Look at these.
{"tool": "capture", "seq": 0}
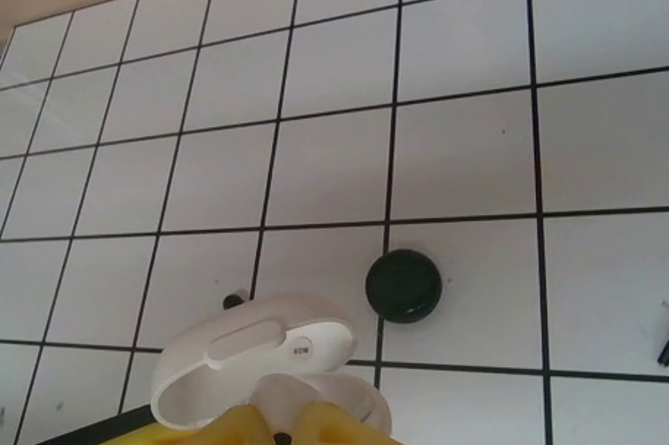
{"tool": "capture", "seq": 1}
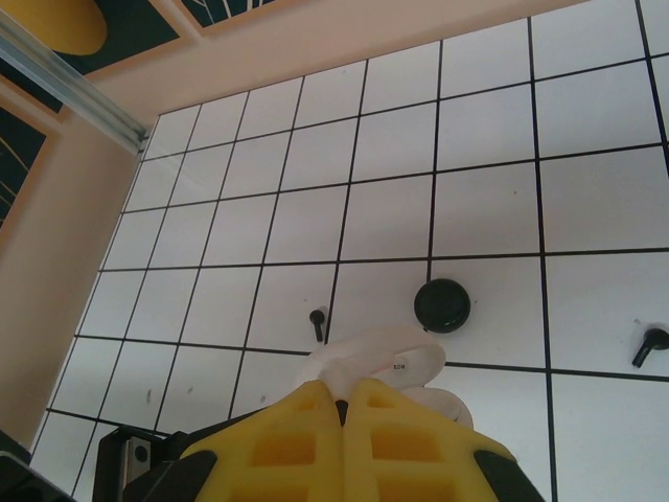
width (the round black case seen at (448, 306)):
4.9 cm
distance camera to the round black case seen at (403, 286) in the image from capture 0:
37.1 cm
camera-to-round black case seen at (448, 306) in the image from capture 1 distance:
36.0 cm
